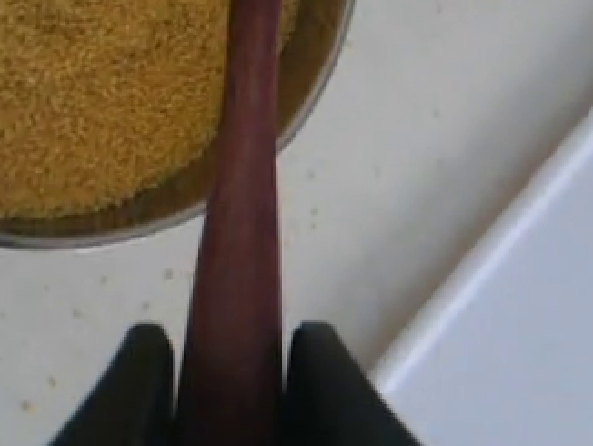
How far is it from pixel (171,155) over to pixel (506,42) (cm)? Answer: distance from pixel (171,155) to pixel (506,42) is roughly 16.8 centimetres
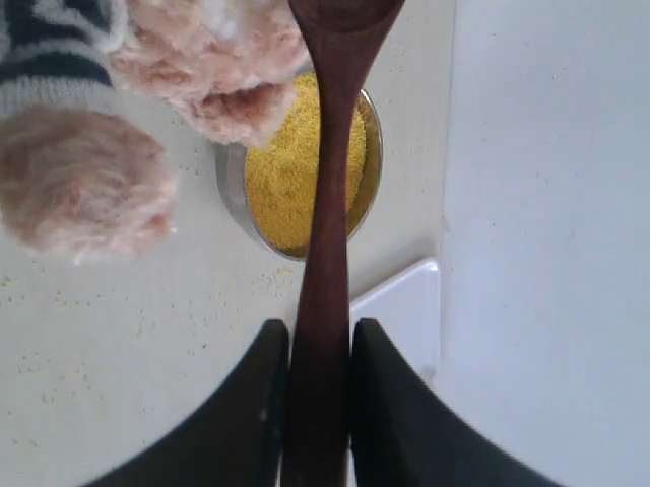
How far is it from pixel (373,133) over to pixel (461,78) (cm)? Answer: distance from pixel (373,133) to pixel (461,78) is roughly 22.7 centimetres
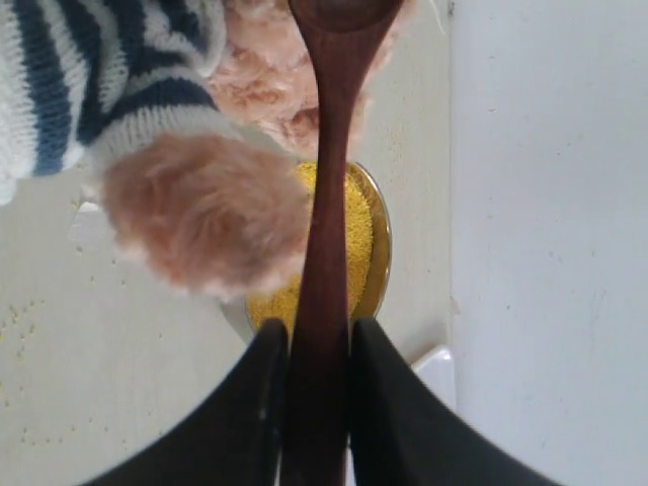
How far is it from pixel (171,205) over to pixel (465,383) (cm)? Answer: distance from pixel (171,205) to pixel (465,383) is roughly 55.3 centimetres
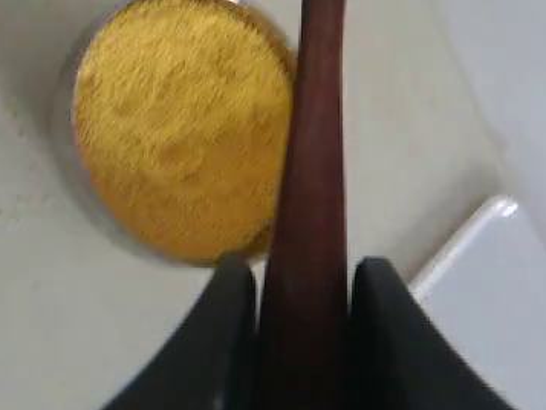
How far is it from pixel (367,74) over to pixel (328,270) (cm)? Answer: distance from pixel (367,74) to pixel (328,270) is roughly 42.5 centimetres
